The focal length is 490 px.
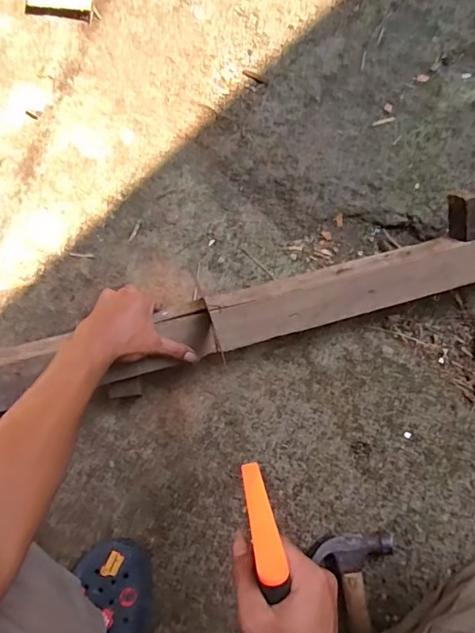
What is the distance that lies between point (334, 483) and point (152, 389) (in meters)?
0.285

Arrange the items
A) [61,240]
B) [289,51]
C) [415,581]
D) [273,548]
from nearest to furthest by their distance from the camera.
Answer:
[273,548] → [415,581] → [61,240] → [289,51]

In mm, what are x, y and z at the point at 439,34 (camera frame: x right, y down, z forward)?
(337, -469, 820)

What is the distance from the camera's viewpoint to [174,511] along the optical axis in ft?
2.165

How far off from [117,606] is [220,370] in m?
0.316

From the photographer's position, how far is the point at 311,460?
0.677m

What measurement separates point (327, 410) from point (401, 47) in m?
0.612

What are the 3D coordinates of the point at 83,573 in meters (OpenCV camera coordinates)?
(-0.188, 0.316, 0.599)

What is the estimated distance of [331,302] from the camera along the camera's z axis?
640 mm

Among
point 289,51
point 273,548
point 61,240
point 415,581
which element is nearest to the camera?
point 273,548

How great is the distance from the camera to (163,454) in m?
0.675

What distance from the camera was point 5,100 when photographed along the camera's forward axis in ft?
2.581

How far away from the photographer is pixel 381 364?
27.90 inches

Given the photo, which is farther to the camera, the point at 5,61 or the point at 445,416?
the point at 5,61

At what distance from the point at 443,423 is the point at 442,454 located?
0.141 ft

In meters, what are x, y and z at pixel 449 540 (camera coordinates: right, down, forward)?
(0.291, 0.307, 0.655)

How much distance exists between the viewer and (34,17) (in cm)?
81.8

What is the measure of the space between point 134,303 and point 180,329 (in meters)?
0.062

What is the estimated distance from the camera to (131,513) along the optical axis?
659 mm

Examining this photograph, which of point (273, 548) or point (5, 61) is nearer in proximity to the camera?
point (273, 548)

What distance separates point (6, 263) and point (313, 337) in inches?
18.19

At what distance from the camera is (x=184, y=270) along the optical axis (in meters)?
0.733

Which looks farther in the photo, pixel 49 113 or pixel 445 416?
pixel 49 113
